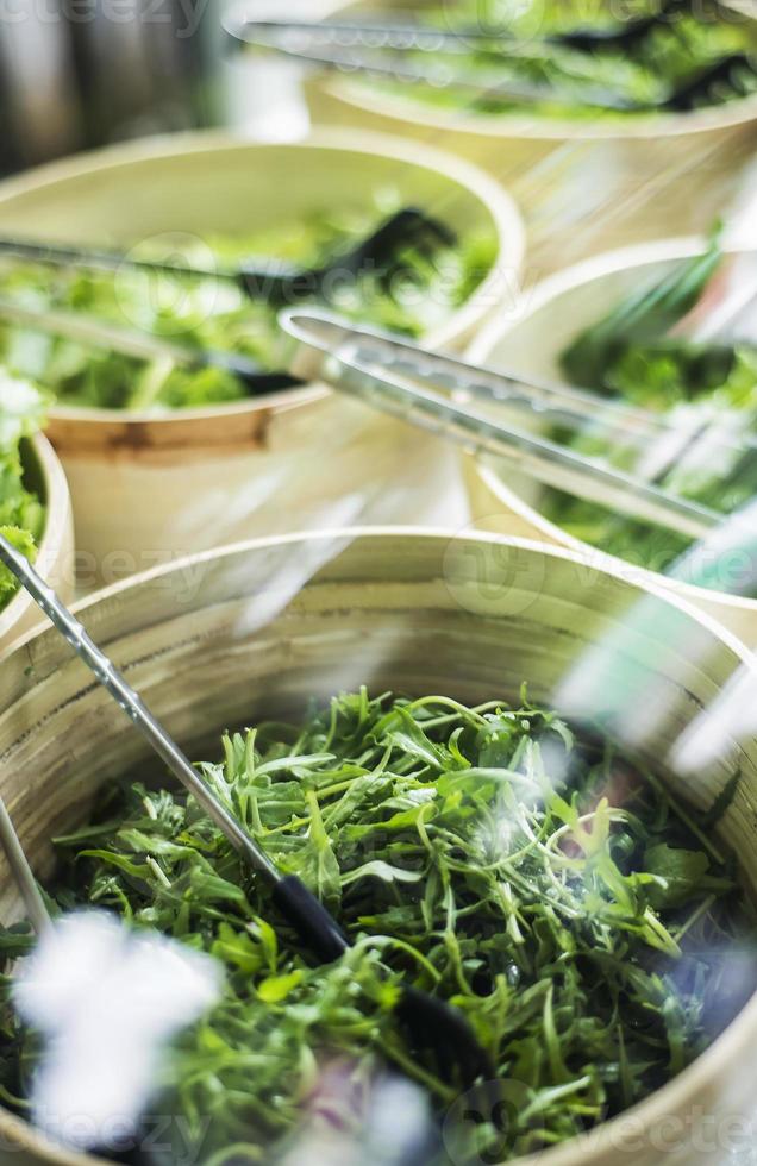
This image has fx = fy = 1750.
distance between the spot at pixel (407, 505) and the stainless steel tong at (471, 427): 9cm
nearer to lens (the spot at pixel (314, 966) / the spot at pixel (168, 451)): the spot at pixel (314, 966)
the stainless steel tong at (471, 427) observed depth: 64cm
